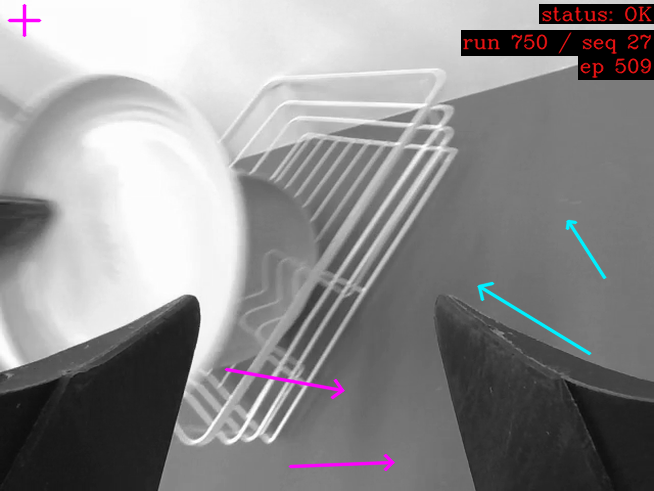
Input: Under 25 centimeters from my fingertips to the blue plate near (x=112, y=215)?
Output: yep
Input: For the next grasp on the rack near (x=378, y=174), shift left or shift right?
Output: right
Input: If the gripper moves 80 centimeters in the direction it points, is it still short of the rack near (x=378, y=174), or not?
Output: nope
